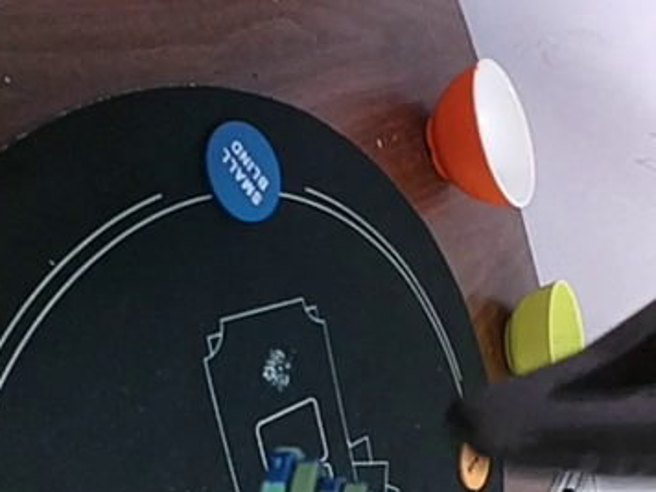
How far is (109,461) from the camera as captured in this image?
0.681 feet

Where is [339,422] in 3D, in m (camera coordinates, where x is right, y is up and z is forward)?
(0.006, -0.093, 0.318)

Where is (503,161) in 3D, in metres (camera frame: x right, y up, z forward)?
(0.144, 0.072, 0.495)

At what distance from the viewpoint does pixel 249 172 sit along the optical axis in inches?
11.56

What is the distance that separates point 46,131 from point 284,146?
13.7 centimetres

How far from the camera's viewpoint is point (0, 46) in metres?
0.20

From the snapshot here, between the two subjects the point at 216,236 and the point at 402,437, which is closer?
the point at 216,236

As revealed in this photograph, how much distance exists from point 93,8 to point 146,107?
0.164ft

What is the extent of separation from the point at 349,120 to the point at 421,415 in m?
0.19

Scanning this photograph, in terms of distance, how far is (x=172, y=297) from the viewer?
0.25m

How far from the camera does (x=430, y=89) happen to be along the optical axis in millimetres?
491

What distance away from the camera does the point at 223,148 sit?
0.28 meters

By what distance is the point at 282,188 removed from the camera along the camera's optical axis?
0.32 metres

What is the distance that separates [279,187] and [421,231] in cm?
14.5

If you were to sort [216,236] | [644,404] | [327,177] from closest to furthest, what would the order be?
[644,404], [216,236], [327,177]

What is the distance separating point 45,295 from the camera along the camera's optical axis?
0.20 m

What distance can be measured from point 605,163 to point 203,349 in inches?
20.32

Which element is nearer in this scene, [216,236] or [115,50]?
[115,50]

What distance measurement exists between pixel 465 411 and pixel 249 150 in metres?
0.22

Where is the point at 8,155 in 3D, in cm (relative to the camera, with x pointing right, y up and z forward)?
(-11.2, 3.4, 19.9)

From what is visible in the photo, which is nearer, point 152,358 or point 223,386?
point 152,358

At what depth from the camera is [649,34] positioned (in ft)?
1.81

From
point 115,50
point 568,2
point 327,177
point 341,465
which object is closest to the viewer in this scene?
point 115,50
